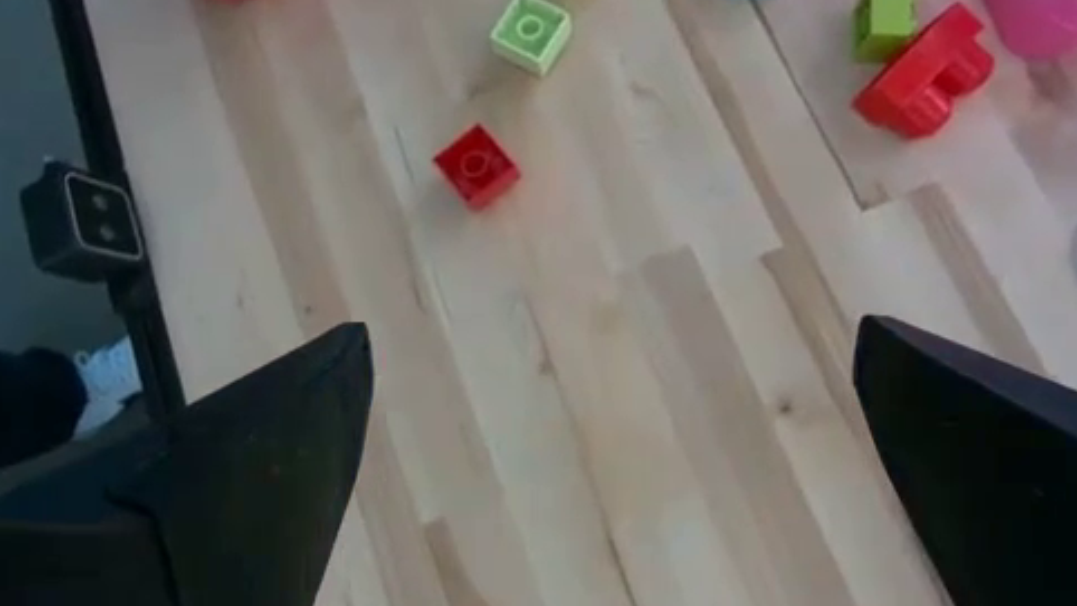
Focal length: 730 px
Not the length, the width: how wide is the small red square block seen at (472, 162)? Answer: roughly 3.2cm
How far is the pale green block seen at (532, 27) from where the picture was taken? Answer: roughly 39.0cm
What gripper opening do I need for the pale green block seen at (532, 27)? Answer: roughly 3.8cm
